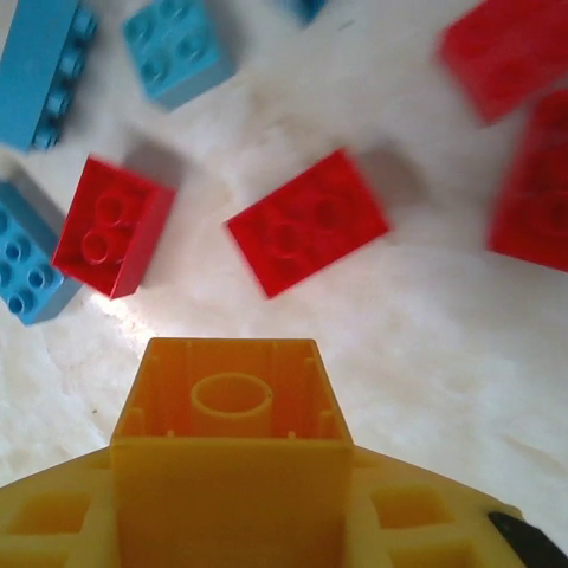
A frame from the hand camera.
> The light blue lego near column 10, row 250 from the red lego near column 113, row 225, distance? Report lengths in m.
0.052 m
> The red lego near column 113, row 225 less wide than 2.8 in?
yep
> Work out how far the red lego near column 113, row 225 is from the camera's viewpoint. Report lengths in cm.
18.1 cm
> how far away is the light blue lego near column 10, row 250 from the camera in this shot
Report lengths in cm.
19.9 cm
